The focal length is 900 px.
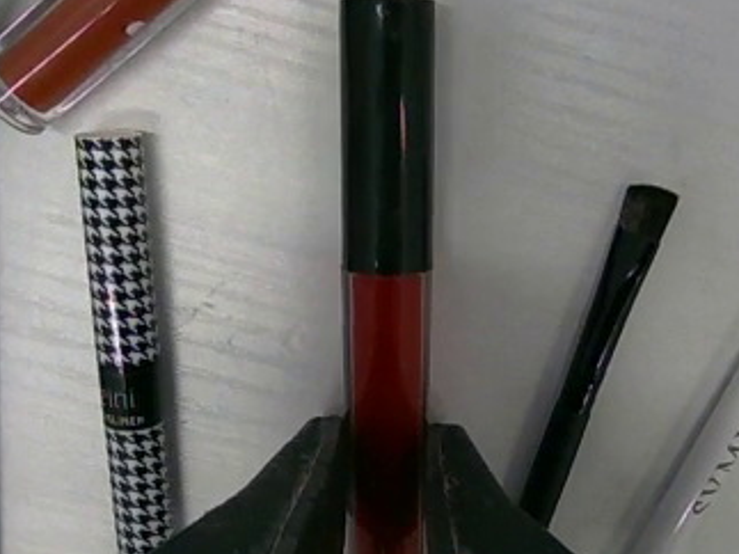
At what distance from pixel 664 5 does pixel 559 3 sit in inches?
0.60

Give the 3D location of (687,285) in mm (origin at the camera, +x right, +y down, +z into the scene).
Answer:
(50, 1, 138)

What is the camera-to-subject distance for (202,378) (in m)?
0.147

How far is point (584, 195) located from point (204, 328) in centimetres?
6.3

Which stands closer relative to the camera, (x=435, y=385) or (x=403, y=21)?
(x=403, y=21)

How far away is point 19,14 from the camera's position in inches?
5.27

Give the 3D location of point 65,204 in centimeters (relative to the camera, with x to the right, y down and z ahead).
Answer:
(-4.7, -1.1, 14.2)

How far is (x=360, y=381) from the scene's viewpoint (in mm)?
136

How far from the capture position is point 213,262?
142mm

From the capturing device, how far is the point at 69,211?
0.142m

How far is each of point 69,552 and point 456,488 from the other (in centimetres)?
8.3

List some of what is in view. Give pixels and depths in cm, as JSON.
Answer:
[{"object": "dark red gloss tube", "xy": [385, 278], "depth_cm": 13.0}, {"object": "houndstooth-patterned tube", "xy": [120, 372], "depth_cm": 14.3}, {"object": "short black brush", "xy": [600, 351], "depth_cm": 13.9}]

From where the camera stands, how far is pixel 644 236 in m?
0.134

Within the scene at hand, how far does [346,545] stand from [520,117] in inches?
2.91

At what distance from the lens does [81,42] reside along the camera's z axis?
127mm

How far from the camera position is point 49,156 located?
14.0 cm

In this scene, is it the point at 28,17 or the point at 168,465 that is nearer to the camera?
the point at 28,17

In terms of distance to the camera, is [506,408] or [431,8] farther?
[506,408]
